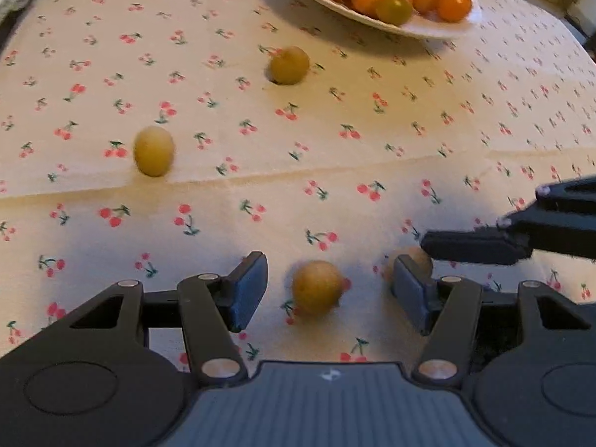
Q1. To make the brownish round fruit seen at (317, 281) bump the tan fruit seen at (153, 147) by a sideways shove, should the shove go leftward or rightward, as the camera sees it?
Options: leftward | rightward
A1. leftward

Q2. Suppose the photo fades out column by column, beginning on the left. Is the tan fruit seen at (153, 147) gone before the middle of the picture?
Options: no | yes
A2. yes

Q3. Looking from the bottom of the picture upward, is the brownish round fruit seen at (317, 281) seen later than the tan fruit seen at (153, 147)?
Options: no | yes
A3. no

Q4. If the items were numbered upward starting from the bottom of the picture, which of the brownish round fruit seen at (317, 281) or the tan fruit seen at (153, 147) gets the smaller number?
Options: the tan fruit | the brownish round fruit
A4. the brownish round fruit

